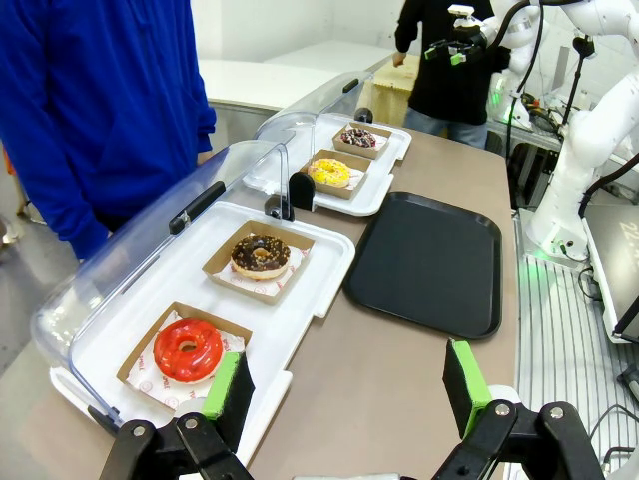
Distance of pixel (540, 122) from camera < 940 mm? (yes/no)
No.

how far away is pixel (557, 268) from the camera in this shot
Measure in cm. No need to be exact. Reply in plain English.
The distance from the camera to pixel (557, 268) is 83 cm.

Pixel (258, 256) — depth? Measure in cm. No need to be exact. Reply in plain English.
Measured from the camera, pixel (258, 256) is 57 cm away.

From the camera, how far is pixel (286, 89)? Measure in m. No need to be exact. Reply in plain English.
Pixel (286, 89) is at a depth of 1.33 m.

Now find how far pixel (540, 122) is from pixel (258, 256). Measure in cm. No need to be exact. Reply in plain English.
Pixel (258, 256) and pixel (540, 122) are 167 cm apart.

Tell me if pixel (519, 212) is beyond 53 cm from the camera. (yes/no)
Yes.

